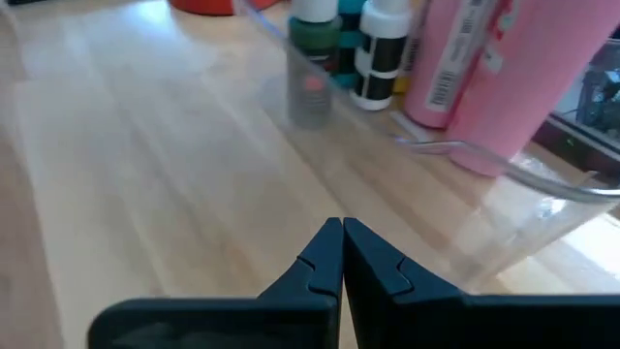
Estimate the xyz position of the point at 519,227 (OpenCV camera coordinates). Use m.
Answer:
(0.128, 0.032, 0.193)

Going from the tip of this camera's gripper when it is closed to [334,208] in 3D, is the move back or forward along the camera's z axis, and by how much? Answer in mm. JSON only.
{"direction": "forward", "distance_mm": 87}

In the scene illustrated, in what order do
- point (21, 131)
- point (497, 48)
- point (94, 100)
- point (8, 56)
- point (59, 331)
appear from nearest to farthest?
point (59, 331)
point (497, 48)
point (21, 131)
point (94, 100)
point (8, 56)

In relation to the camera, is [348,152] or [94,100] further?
[94,100]

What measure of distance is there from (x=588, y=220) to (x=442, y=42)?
149 mm

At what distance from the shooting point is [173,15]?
0.36m

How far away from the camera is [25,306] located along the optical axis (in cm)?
15.1

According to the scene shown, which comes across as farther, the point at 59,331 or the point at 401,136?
the point at 401,136

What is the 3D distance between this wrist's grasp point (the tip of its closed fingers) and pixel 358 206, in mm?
91

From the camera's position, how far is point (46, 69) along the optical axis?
0.28 meters

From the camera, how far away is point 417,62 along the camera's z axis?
0.759 feet

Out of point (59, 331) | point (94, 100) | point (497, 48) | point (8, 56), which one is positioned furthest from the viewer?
point (8, 56)

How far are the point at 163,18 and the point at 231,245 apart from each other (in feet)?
1.02

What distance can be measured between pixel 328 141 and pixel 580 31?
0.15m

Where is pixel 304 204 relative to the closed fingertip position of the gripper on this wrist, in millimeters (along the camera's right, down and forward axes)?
(-17, -1, 89)

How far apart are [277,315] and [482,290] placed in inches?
6.68

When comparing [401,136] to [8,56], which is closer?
[401,136]

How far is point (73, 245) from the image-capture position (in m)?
0.17

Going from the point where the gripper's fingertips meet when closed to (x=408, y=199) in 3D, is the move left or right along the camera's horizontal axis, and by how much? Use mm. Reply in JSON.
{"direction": "right", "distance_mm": 51}

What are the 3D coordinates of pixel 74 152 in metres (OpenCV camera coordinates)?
(-0.170, -0.017, 0.217)

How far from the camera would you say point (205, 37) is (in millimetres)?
332

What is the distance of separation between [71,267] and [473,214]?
0.23 metres

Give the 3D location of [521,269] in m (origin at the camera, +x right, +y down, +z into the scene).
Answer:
(0.117, 0.053, 0.175)

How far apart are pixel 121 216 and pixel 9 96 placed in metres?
0.18

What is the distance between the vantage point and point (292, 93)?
27.2cm

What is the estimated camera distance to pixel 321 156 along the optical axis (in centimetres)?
22.5

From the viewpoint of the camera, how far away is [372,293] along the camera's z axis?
0.07m
